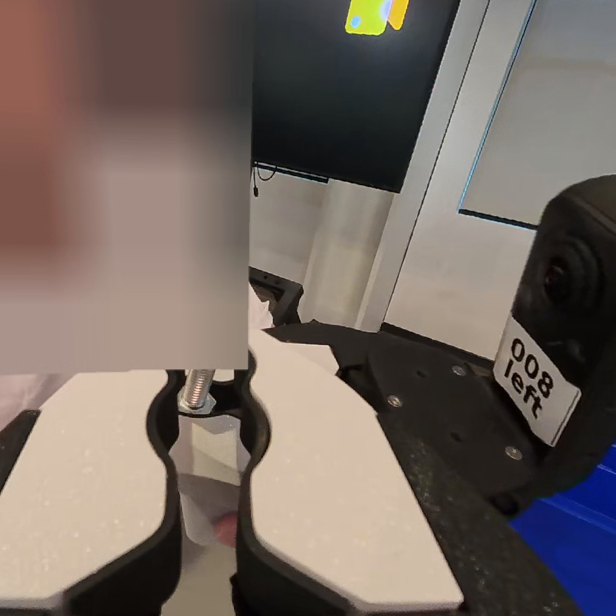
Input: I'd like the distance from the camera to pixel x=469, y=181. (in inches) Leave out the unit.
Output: 112
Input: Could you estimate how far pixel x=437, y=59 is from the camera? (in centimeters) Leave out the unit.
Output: 156
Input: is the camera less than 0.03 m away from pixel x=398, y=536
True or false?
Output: False.
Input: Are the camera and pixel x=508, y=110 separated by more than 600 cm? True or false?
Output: False.
